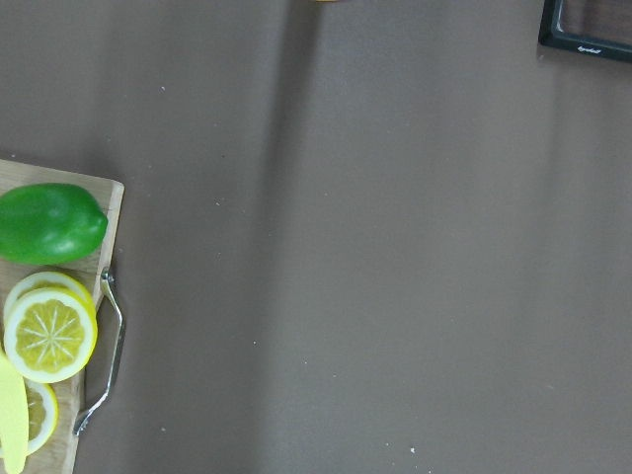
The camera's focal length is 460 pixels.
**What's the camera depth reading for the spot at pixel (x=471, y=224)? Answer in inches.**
12.9

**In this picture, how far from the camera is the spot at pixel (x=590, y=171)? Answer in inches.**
13.0

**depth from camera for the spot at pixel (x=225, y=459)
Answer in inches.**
12.8

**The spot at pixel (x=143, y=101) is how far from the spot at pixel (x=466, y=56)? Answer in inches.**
9.2

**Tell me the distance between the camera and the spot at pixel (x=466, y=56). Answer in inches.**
13.0

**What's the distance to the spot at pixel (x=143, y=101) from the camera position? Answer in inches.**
12.9

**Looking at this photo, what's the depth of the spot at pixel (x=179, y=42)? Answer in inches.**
12.9

